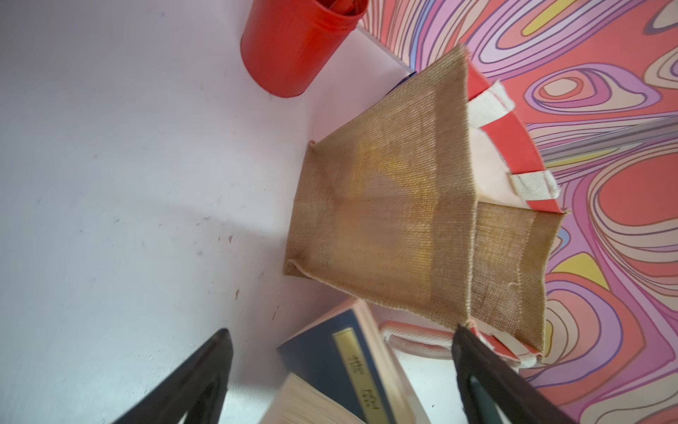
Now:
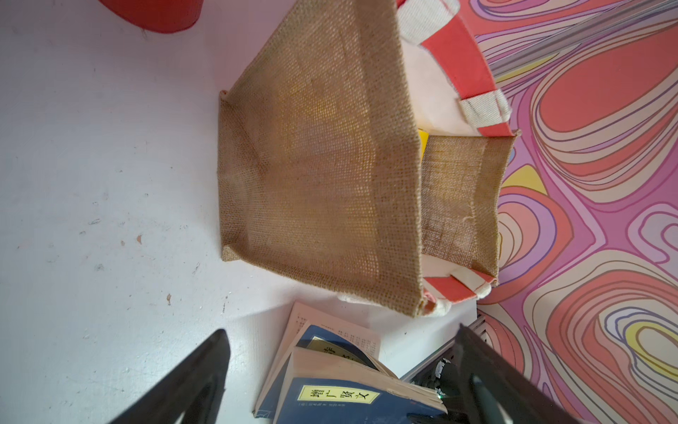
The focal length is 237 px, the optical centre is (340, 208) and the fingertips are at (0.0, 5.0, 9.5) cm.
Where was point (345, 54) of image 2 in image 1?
[422, 129]
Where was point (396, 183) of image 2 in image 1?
[454, 225]
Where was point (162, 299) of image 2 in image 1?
[232, 292]
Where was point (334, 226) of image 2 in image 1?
[394, 253]
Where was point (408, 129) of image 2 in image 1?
[467, 186]
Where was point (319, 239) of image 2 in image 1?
[379, 262]
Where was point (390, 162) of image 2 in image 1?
[449, 208]
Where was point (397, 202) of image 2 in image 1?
[453, 239]
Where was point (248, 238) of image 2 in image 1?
[310, 256]
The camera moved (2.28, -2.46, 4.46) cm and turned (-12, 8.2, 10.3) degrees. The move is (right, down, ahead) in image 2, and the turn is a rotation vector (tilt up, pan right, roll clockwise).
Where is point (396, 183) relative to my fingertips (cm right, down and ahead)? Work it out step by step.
Match in image 1: (454, 225)
Lens distortion: small, but non-square pixels can throw off triangulation
Depth by eye ≈ 12.9 cm
Right of the camera ≈ 3.1 cm
Down from the camera ≈ -1.2 cm
From the fingertips = (right, down, depth) - fingertips = (3.1, -1.2, 12.9) - (0.0, 5.0, 9.5) = (3.1, -6.2, 3.4) cm
Would the fingertips close on that exact spot? no
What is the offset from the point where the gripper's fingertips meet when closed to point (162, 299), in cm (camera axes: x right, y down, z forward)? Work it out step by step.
Match in image 1: (232, 292)
Lens distortion: small
With the camera's turn undone = (232, 292) rotated by (12, -8.2, -10.3) degrees = (209, 264)
Disparity in x = 209 - 162 = 47 px
Pixels from centre = 209 - 340 = -131 px
Depth = (focal length * move right - pixels from centre * move ahead) / disparity = (237 * 2.28 - (-131) * 4.46) / 47 = (540.36 - (-584.26)) / 47 = 1124.62 / 47 = 23.9 cm
Right of the camera ≈ -18.0 cm
Down from the camera ≈ 8.5 cm
From the fingertips = (right, down, depth) - fingertips = (-18.0, 8.5, 23.9) - (0.0, 5.0, 9.5) = (-18.0, 3.5, 14.4) cm
Would the fingertips close on that exact spot? no
